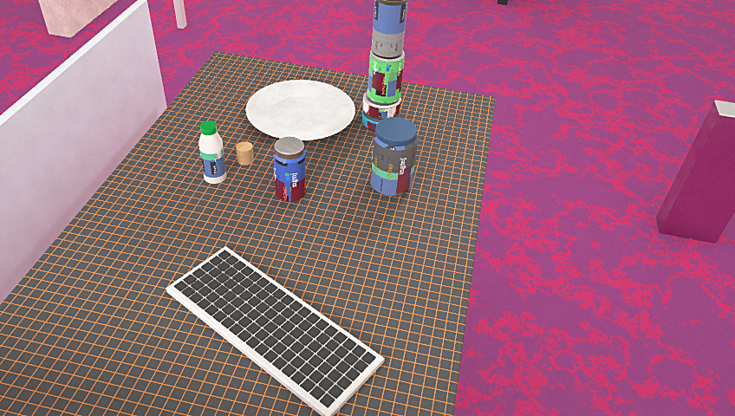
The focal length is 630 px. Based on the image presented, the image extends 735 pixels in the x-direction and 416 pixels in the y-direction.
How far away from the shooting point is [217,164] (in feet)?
4.045

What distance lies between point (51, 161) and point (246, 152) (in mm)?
439

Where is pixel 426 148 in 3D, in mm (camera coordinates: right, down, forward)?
(131, -131, 1388)

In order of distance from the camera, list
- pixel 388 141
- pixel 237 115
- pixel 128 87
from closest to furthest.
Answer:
pixel 388 141 → pixel 237 115 → pixel 128 87

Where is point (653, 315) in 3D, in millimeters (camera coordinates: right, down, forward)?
(895, 335, 1971)

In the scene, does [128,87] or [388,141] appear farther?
[128,87]

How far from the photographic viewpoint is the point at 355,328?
101.8cm

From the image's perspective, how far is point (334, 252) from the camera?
44.84 inches

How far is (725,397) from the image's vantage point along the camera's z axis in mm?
1765

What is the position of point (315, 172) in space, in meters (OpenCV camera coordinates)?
(-0.107, -0.073, 1.304)

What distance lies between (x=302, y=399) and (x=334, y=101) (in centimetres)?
78.3

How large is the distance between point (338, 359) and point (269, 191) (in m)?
0.424

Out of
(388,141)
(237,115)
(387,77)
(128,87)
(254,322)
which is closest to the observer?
(254,322)

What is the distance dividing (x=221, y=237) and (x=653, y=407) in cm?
129.9

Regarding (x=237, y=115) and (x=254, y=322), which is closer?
(x=254, y=322)

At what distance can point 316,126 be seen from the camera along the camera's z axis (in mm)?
1420

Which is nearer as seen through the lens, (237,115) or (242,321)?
(242,321)

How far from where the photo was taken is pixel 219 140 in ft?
3.974

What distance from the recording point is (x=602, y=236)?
7.300 ft

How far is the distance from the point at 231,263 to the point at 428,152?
52.0 cm

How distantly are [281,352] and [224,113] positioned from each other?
682mm

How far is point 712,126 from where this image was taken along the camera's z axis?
1944 mm

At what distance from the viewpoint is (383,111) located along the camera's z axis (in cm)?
138.2
